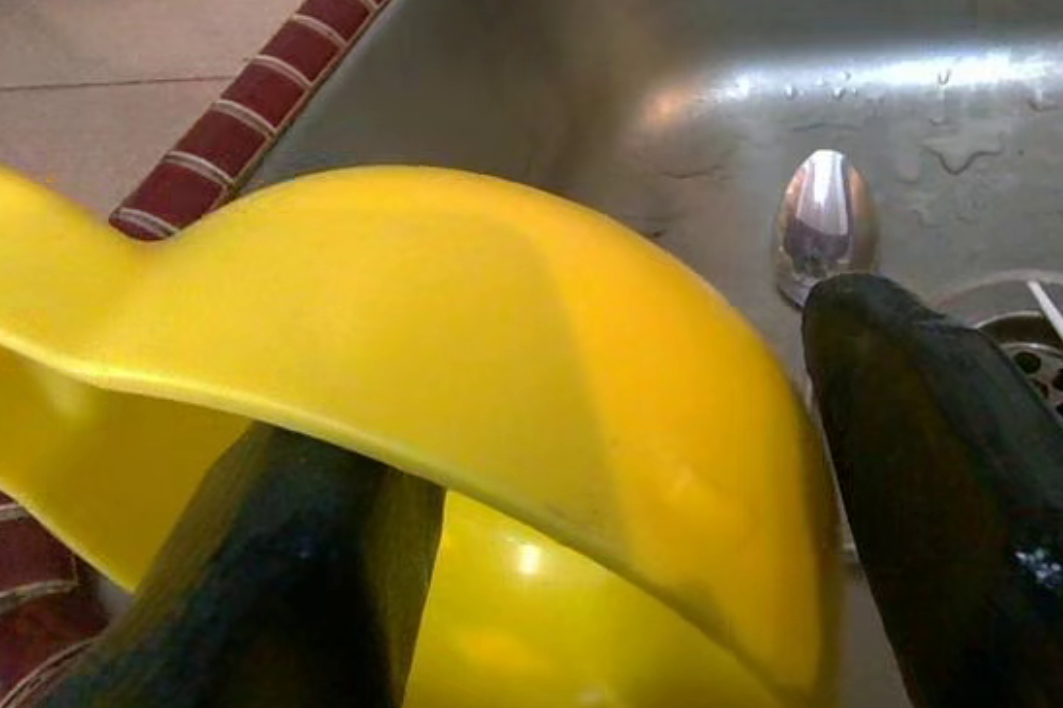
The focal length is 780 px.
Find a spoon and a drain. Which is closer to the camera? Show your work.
Spoon: at (827, 218), depth ≈ 29.0 cm
Drain: at (1060, 365), depth ≈ 25.2 cm
Depths: 25.2 < 29.0
Closer to the camera: drain
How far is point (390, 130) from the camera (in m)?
0.241
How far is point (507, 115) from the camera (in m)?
0.289
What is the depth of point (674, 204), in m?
0.342
